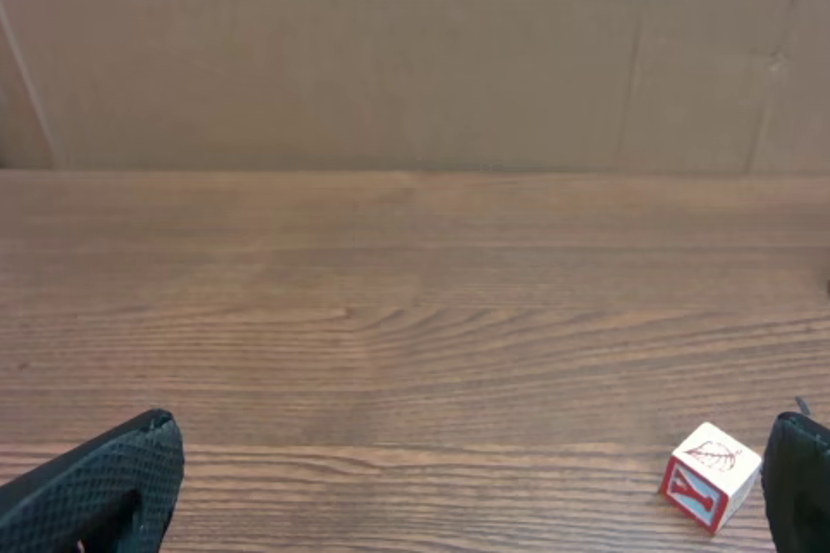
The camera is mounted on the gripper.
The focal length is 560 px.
Which vertical adjustment, up or down in the camera picture, aims the jaws straight at the white block? Use a full sentence. -> Pointing the TCP at the white block means moving it in the image down.
From the wrist camera view, is the white block on the gripper's left side? -> Nope.
What's the approach distance from the fingertips to the white block? Use a full sentence. -> Ignoring sideways offset, the white block is ahead of the fingertips along the tool axis by 0.108 m.
